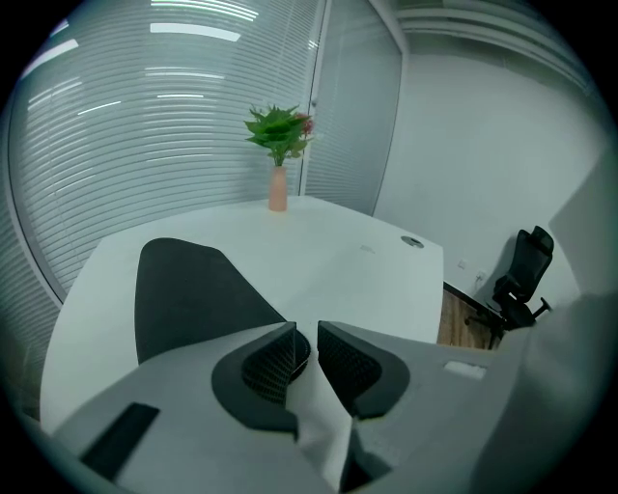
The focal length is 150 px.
Which is further into the scene, pixel (388, 200) or the green plant near (277, 131)? -> Pixel (388, 200)
Which is further into the scene, pixel (398, 183) or pixel (326, 140)? -> Pixel (398, 183)
Which is further into the scene, pixel (371, 335) or pixel (391, 122)? -> Pixel (391, 122)
How far are the green plant near (277, 131) and pixel (429, 319) from each other? -> ~0.471m
How far from the camera would you say pixel (376, 294) is? -> ~0.193m
Q: distance between pixel (371, 335) and pixel (376, 294)? -> ~0.131m
From where this photo was taken, how far away is pixel (429, 319)? -> ~0.156m
